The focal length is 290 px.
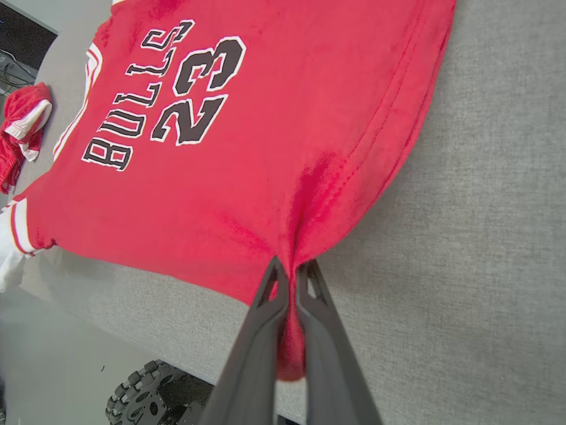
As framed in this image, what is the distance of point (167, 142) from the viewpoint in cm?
23.8

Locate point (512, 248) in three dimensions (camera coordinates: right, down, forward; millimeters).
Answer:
(102, 16, 125)

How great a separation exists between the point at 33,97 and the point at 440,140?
528mm

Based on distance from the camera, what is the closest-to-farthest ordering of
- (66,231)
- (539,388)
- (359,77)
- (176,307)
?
(539,388), (359,77), (176,307), (66,231)

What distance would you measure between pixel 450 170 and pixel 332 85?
7.9 cm

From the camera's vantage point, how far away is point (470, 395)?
123 millimetres

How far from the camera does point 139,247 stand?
0.211 meters

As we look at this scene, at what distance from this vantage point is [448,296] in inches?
5.26

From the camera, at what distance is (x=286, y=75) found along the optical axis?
0.199 metres

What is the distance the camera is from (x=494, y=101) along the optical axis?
139 mm

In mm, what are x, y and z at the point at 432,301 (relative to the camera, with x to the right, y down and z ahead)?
(73, 43, 137)

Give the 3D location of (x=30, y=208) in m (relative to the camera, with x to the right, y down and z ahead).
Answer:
(-0.242, -0.004, 0.280)

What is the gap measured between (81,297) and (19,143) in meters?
0.280

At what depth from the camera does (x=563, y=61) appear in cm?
12.8

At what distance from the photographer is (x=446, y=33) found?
0.154 m

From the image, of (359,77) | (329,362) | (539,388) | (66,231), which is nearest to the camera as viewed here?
(329,362)

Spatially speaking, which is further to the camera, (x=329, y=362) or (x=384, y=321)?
(x=384, y=321)

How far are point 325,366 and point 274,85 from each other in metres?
0.184

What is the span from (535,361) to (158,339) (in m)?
0.244

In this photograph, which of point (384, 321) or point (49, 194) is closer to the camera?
point (384, 321)

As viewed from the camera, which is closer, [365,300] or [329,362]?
[329,362]

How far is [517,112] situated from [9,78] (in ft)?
5.935

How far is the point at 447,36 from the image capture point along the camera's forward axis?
0.154m
